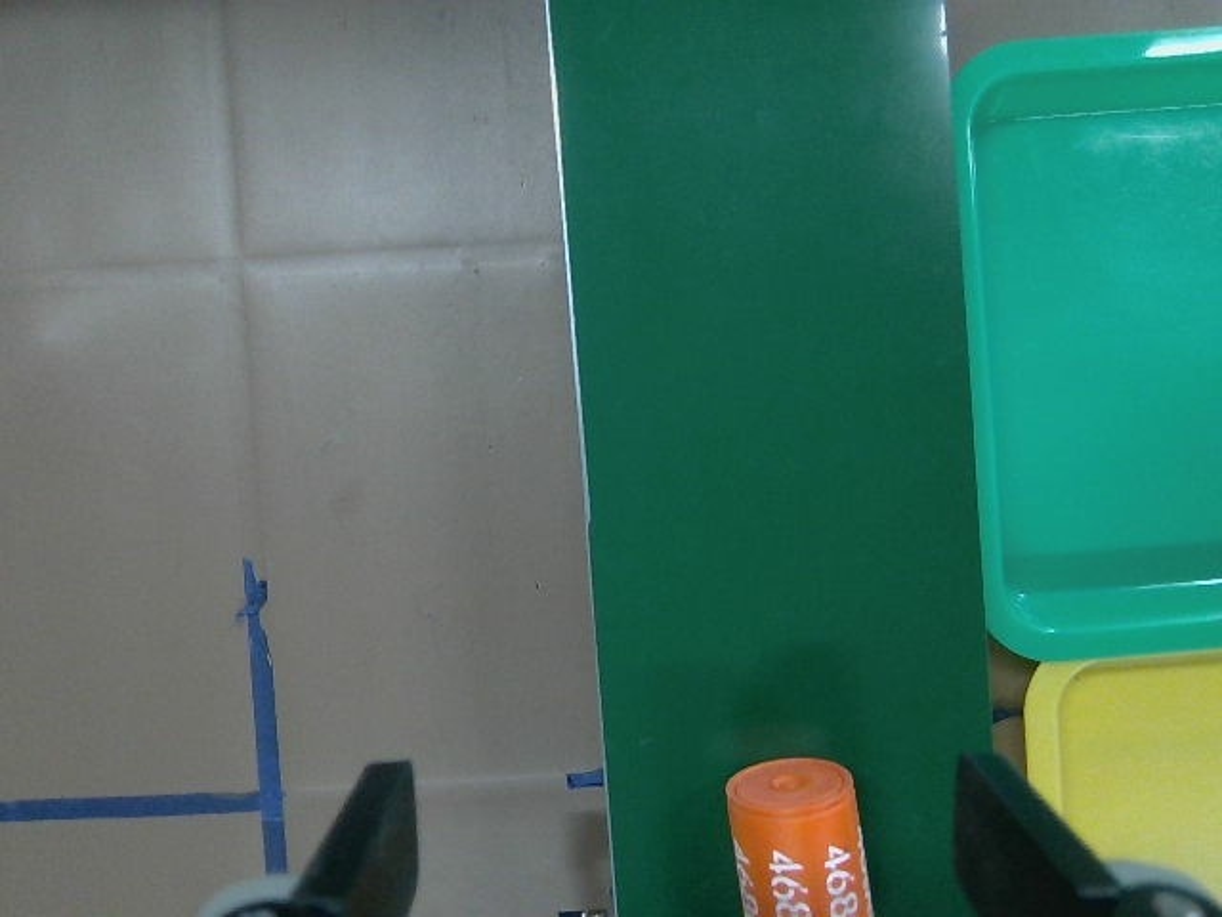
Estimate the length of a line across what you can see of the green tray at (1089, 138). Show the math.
Physical size ≈ 26.0 cm
Opposite edges: (1088, 39), (1088, 656)
Apparent size = 656 - 39 = 617 px
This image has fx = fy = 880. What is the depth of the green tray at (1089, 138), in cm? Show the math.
Distance from the camera = focal length * physical size / apparent size = 880 * 26.0 / 617 = 37.1 cm
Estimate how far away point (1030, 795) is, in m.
0.128
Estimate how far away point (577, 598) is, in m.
0.407
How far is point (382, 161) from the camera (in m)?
0.402
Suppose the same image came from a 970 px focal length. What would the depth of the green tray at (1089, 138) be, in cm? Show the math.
Distance from the camera = focal length * physical size / apparent size = 970 * 26.0 / 617 = 40.9 cm
